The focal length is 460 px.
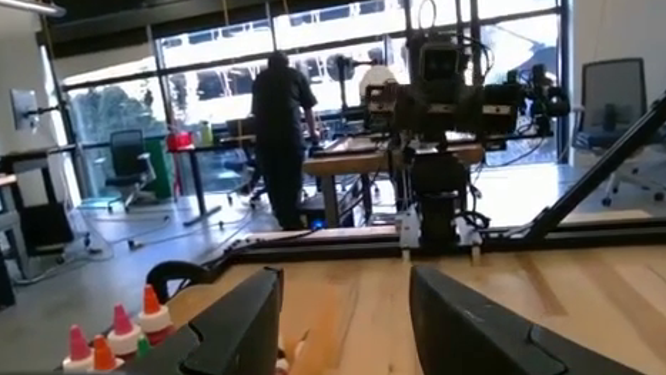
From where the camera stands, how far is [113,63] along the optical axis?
489.3 centimetres

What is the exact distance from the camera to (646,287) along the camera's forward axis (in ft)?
1.848

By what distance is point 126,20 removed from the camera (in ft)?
15.805

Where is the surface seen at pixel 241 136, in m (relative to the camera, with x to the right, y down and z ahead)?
(-0.886, -0.493, 4.447)

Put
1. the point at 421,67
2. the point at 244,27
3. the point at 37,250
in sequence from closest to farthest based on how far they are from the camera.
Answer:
the point at 421,67 < the point at 37,250 < the point at 244,27

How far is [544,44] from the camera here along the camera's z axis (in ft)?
13.737

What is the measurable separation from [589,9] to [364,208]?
2.634 m

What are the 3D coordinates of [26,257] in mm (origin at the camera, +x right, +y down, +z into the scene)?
(-2427, 551, 3471)

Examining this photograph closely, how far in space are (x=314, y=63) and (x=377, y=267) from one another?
404.8 cm

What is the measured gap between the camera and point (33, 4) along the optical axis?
451.0cm

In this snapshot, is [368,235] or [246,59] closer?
[368,235]

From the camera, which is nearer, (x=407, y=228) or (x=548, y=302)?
(x=548, y=302)

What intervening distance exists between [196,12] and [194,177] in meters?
1.695

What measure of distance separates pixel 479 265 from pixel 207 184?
4486 millimetres

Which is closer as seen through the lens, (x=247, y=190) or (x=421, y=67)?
(x=421, y=67)

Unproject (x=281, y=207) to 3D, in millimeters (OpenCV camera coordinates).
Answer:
(-373, 146, 3315)

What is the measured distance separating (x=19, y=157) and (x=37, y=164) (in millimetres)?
160

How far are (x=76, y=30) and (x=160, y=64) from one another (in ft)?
3.429

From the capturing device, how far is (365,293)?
636 mm

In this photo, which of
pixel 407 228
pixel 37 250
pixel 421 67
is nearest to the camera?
pixel 421 67

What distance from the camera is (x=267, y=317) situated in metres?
0.086

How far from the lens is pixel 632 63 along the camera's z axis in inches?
149.41

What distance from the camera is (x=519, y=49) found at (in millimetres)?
4252
